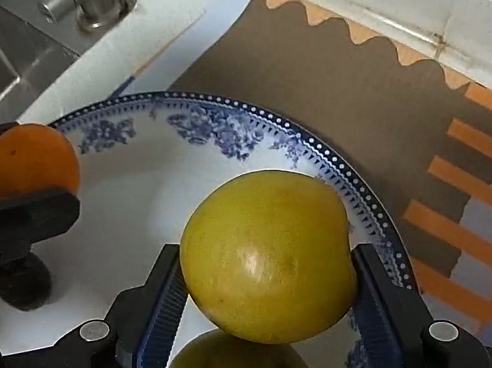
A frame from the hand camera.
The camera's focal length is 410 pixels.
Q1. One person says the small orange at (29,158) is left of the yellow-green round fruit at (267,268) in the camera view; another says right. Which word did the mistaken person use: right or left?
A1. right

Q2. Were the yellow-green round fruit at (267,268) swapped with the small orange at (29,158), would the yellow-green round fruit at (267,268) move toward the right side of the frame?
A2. no

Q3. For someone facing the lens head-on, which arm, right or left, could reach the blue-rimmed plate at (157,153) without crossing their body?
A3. right

